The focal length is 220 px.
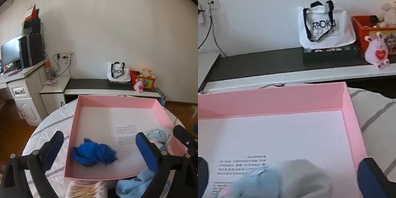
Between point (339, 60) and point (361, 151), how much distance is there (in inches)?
36.44

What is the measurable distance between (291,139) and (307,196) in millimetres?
134

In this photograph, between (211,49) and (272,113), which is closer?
(272,113)

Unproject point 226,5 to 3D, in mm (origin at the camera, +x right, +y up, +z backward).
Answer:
(-385, 524, -1122)

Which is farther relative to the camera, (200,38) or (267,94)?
(200,38)

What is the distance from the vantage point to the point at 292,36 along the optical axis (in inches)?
49.35

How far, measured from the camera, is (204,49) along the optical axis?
1.264 m

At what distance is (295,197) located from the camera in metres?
0.159

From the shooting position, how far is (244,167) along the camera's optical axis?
0.852 ft

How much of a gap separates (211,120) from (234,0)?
0.985 metres

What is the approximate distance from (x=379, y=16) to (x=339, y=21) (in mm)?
256

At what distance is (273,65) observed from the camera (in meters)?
1.143

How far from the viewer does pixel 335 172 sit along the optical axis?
0.800 ft

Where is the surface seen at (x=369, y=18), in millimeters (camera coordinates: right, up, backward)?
(405, 444, -1136)

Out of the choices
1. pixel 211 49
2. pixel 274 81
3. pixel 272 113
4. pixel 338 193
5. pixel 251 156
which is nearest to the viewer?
pixel 338 193

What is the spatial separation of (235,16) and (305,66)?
1.628 feet

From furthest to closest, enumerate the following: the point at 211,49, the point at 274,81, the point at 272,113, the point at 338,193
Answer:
the point at 211,49, the point at 274,81, the point at 272,113, the point at 338,193

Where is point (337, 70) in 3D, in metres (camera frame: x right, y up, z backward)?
(0.191, 0.134, -1.036)

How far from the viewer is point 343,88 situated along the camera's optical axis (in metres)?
0.312

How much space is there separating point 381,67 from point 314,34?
37.4 cm

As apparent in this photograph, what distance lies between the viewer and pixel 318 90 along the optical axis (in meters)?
0.314

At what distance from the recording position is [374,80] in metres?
1.067

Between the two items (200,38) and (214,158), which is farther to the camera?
(200,38)
